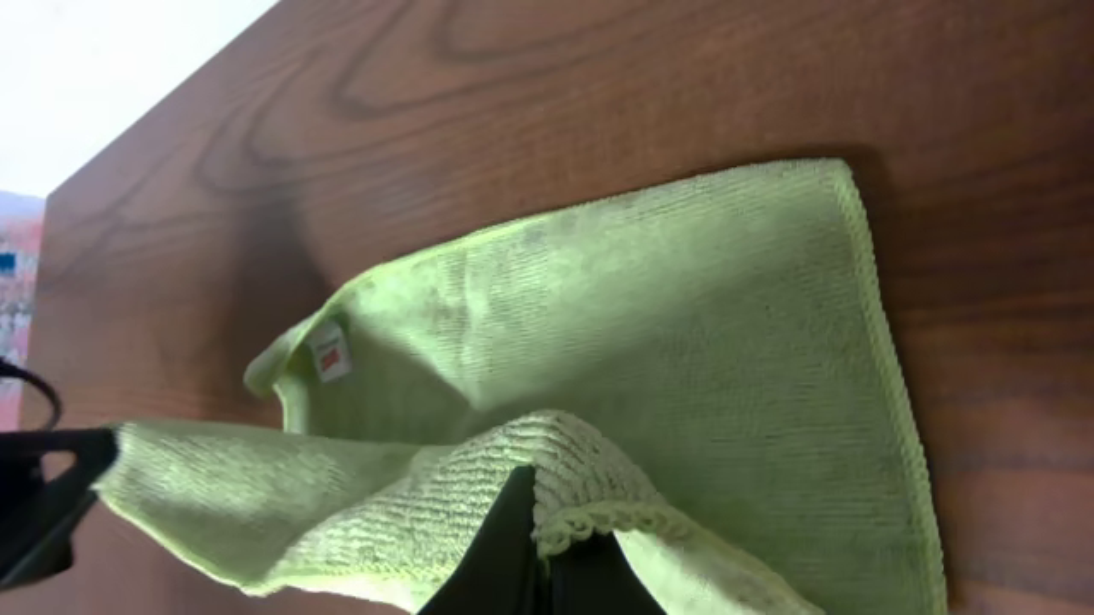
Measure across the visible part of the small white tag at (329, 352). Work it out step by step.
Actual size ≈ 2.8 cm
Endpoints: (322, 325), (336, 376)
Apparent size = sqrt((336 - 322)^2 + (376 - 325)^2) = 53 px
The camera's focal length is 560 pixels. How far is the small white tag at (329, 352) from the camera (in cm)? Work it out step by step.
Depth = focal length * actual size / apparent size = 560 * 2.8 / 53 = 29.6 cm
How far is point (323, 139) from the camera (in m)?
0.334
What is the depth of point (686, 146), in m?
0.191
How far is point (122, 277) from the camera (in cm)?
52.1
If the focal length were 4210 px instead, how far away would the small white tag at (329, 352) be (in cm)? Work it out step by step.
Depth = focal length * actual size / apparent size = 4210 * 2.8 / 53 = 222.4 cm
